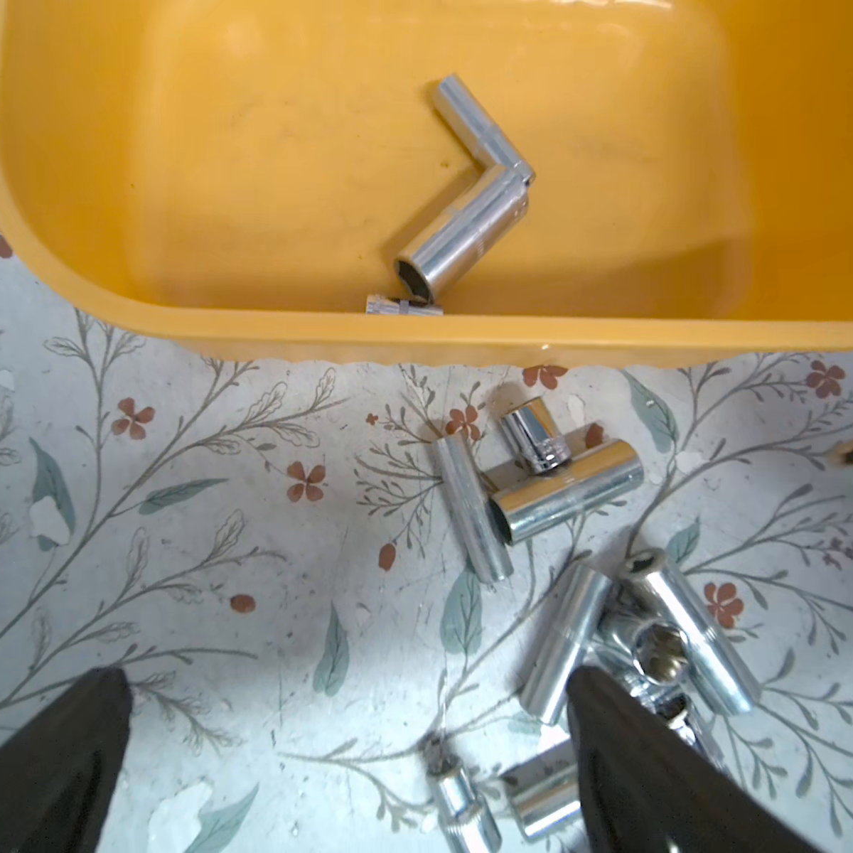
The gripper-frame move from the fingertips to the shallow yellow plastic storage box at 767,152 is 147 mm right, 92 mm up and 132 mm forward.
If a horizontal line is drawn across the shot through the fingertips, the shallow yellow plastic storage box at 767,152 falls above it.
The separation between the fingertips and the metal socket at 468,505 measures 77 mm.
